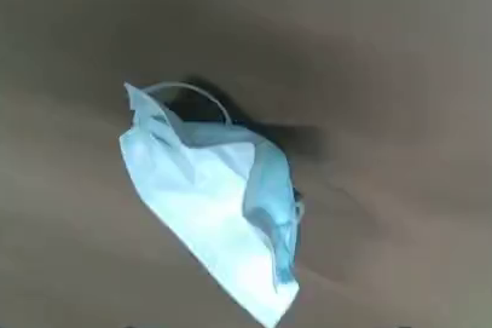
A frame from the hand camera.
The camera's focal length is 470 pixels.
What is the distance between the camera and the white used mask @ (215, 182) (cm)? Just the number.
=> 27
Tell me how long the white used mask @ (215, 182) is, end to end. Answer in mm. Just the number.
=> 142
